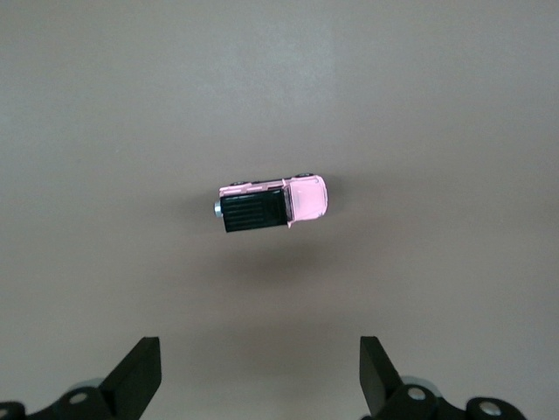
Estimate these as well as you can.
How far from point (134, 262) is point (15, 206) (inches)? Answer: I'd say 6.3 in.
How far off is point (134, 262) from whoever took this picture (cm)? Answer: Roughly 44.1 cm.
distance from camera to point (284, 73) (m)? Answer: The depth is 0.385 m.
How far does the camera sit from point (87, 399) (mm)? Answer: Estimated at 103 mm.
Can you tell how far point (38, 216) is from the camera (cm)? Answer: About 42.3 cm from the camera.
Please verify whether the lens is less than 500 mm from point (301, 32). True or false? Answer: True.
